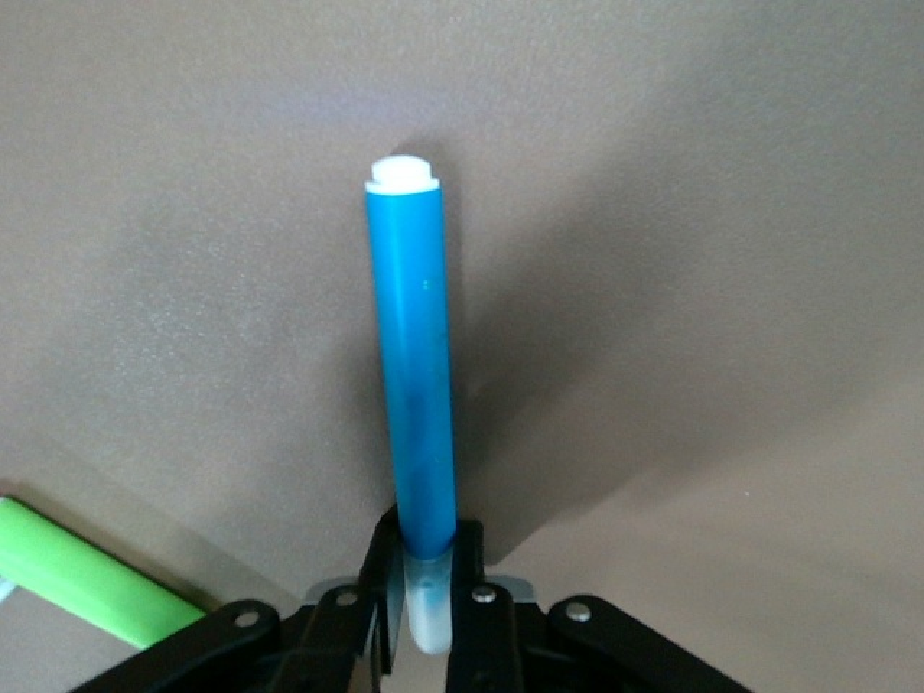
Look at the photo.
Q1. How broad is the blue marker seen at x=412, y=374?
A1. roughly 14 millimetres

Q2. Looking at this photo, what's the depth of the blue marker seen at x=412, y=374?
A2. It's 123 millimetres away.

